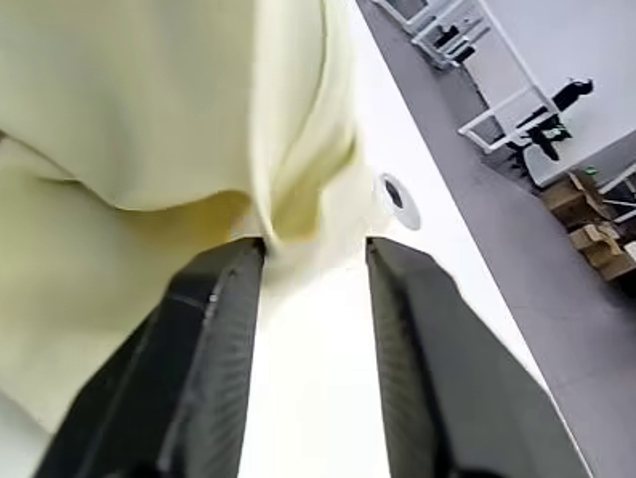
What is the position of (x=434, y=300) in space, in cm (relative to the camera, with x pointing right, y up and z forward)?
(1.7, -0.9, 7.2)

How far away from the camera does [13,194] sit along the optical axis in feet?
0.435

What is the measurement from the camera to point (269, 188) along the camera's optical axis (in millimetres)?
105

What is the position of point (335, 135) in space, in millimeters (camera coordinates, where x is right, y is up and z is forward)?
(4, 24, 112)

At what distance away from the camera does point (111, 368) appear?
0.063 meters

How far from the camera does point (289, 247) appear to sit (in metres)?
0.102

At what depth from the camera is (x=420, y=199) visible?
1.509ft

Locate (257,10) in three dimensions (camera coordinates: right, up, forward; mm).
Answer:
(-12, 47, 98)

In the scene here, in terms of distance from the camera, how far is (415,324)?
68mm

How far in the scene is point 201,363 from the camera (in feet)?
0.203

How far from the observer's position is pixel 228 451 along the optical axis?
0.231 ft

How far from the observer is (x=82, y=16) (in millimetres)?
131
